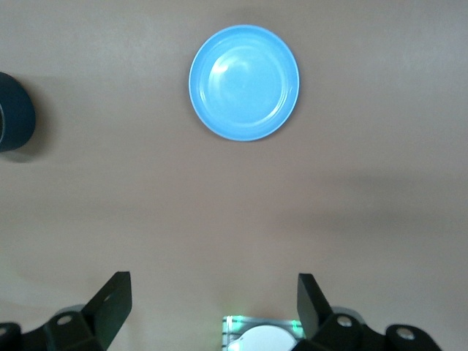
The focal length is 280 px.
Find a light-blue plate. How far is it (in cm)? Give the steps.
Pixel: (244, 72)
Edge pixels: (244, 25), (244, 140)
Size in pixels = 140 − 25 = 115 px
Real size ≈ 20.1 cm
Depth = focal length × real size ÷ size in pixels = 280 × 20.1 ÷ 115 = 48.9 cm
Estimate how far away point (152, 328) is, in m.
0.698
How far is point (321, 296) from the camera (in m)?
0.123
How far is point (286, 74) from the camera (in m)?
0.506
